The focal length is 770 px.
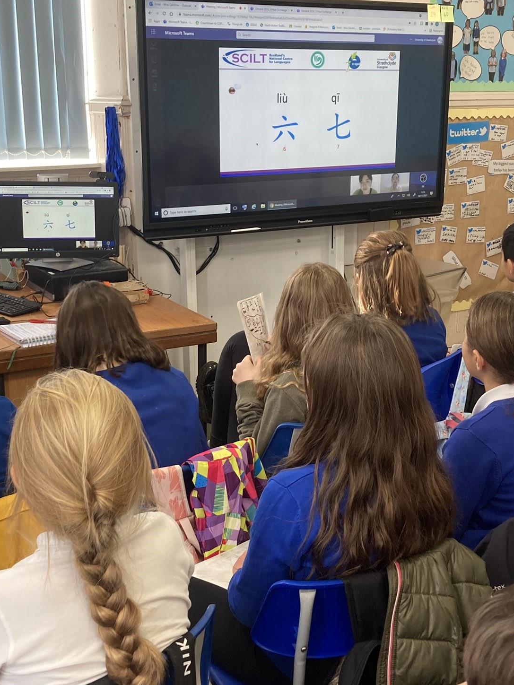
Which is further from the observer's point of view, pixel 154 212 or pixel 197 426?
pixel 154 212

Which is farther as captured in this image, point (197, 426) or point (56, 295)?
point (56, 295)

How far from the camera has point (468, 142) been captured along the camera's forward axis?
4.15m

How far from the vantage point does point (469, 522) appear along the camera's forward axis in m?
1.72

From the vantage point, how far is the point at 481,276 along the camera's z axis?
14.5 feet

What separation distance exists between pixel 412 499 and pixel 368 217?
2.63 m

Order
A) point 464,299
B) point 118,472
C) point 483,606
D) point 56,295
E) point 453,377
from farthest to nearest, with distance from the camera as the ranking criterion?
1. point 464,299
2. point 56,295
3. point 453,377
4. point 118,472
5. point 483,606

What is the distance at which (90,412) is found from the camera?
3.61ft

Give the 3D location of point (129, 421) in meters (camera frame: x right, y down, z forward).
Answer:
(-0.19, 0.12, 1.13)

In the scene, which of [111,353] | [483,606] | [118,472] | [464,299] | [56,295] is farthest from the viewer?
[464,299]

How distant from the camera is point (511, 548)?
54.0 inches

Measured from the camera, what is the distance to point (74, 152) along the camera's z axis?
10.9ft

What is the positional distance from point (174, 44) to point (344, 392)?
88.4 inches

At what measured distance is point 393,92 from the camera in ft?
12.2

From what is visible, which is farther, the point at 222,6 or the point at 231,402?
the point at 222,6

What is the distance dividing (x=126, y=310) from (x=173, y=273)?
167 centimetres

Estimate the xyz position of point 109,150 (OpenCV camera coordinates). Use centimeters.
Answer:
(-63, -82, 329)

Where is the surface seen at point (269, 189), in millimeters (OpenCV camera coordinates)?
(56, -705, 3541)

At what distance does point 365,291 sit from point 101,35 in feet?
5.36

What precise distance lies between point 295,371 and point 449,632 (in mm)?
933

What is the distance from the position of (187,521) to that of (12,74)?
2196 millimetres

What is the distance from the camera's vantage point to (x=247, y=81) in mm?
3366

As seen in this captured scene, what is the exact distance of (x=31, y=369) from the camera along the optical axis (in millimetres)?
2521
